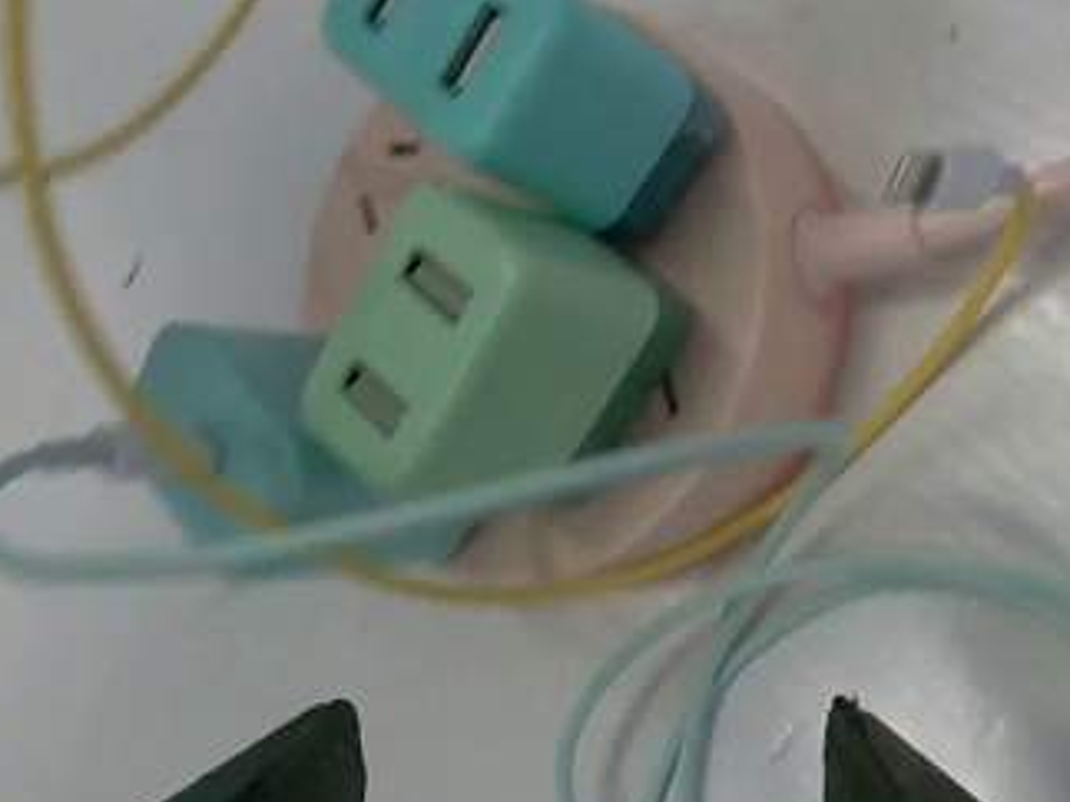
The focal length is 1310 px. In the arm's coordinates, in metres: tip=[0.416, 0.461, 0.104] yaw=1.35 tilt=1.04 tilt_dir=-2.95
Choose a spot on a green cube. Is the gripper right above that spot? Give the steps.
Green cube: at (498, 346)
Going straight down, the gripper lands at: (876, 700)
Gap right in the image ≈ -0.020 m
Gap up in the image ≈ 0.049 m
Image right, in the arm's axes = (cos(yaw), sin(yaw)) = (cos(1.35), sin(1.35)) = (0.219, 0.976)
Image up, in the arm's axes = (-sin(yaw), cos(yaw)) = (-0.976, 0.219)
Move = gap right × image right + gap up × image up = -0.020 × (0.219, 0.976) + 0.049 × (-0.976, 0.219) = (-0.052, -0.009) m
New position = tip + move = (0.416, 0.461) + (-0.052, -0.009) = (0.364, 0.452) m
Distance to move = √((-0.052)² + (-0.009)²) = 0.053 m
Lined up (within 0.02 m)? 0.053 ≥ 0.02, so no
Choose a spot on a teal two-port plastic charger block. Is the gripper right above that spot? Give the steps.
Teal two-port plastic charger block: at (226, 382)
Going straight down, the gripper lands at: (876, 700)
Gap right in the image ≈ -0.072 m
Gap up in the image ≈ 0.050 m
Image right, in the arm's axes = (cos(yaw), sin(yaw)) = (cos(1.35), sin(1.35)) = (0.219, 0.976)
Image up, in the arm's axes = (-sin(yaw), cos(yaw)) = (-0.976, 0.219)
Move = gap right × image right + gap up × image up = -0.072 × (0.219, 0.976) + 0.050 × (-0.976, 0.219) = (-0.065, -0.059) m
New position = tip + move = (0.416, 0.461) + (-0.065, -0.059) = (0.351, 0.402) m
Distance to move = √((-0.065)² + (-0.059)²) = 0.088 m
Lined up (within 0.02 m)? 0.088 ≥ 0.02, so no
